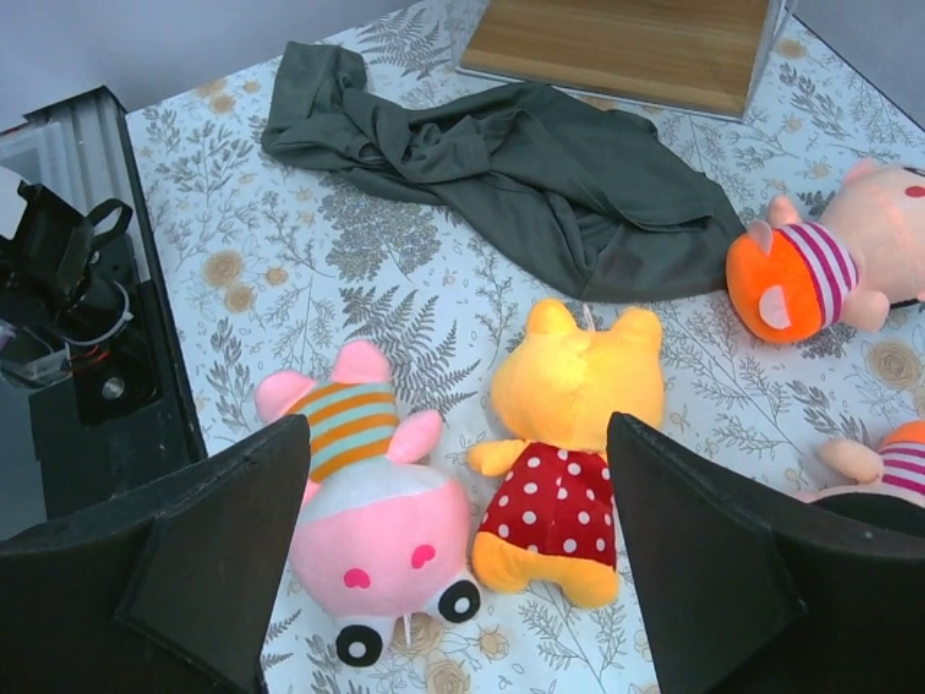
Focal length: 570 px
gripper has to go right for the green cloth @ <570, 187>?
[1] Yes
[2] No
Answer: 1
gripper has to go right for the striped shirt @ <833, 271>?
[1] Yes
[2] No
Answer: 1
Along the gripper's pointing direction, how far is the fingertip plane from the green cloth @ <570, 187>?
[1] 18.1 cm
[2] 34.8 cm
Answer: 2
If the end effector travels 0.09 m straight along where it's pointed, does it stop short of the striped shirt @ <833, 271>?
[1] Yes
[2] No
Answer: 1
